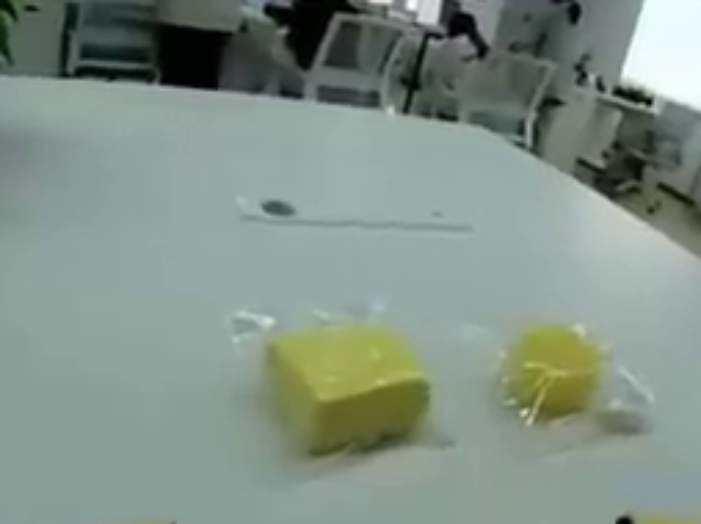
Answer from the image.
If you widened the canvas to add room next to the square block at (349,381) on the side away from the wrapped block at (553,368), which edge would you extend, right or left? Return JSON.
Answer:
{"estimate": "left"}
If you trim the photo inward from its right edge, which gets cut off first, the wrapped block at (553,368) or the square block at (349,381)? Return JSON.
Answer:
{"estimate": "the wrapped block"}
